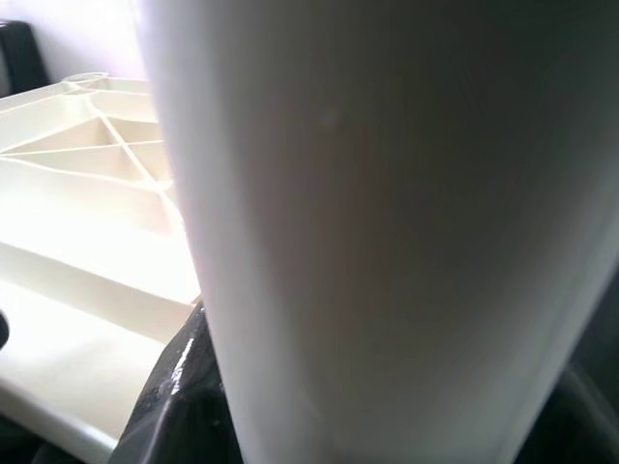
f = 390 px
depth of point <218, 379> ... 6cm
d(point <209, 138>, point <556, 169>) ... 4cm
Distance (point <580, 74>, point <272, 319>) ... 5cm
